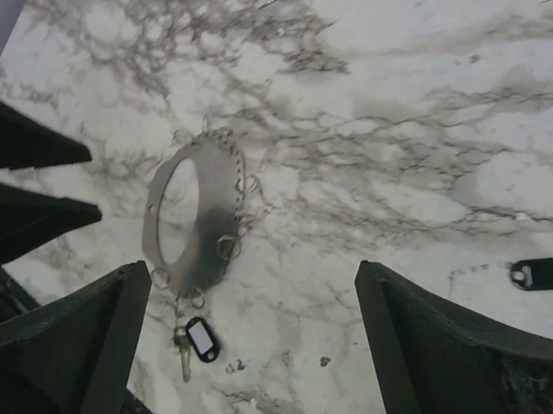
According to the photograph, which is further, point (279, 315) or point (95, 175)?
point (95, 175)

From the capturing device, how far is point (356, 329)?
12.49 inches

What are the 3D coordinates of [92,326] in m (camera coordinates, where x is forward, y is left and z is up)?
(0.101, 0.048, -0.032)

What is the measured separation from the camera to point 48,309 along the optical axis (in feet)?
0.311

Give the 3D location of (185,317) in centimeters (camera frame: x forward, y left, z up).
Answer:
(38.1, 9.0, -10.9)

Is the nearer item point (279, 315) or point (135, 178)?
point (279, 315)

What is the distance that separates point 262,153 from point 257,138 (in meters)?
0.017

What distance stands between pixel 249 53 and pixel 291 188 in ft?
0.520

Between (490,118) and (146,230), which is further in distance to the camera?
(146,230)

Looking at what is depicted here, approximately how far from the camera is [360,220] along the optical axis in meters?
0.335

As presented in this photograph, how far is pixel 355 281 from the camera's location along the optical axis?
1.027 feet

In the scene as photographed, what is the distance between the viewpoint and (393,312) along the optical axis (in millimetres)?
109

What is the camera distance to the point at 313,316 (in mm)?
333

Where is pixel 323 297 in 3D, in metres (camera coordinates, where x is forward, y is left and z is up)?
(0.333, -0.040, -0.077)

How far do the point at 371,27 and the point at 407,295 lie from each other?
32.8 centimetres

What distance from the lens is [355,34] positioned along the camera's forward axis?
1.220 ft

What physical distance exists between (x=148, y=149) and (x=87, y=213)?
176mm

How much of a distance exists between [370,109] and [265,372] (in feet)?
0.817

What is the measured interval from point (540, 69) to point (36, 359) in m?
0.364

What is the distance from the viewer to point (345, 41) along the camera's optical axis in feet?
1.229

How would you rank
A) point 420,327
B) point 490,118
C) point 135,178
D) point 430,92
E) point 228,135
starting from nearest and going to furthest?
1. point 420,327
2. point 490,118
3. point 430,92
4. point 228,135
5. point 135,178

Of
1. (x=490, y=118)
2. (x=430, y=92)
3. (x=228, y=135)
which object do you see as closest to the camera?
(x=490, y=118)

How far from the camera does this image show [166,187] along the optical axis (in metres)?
0.423
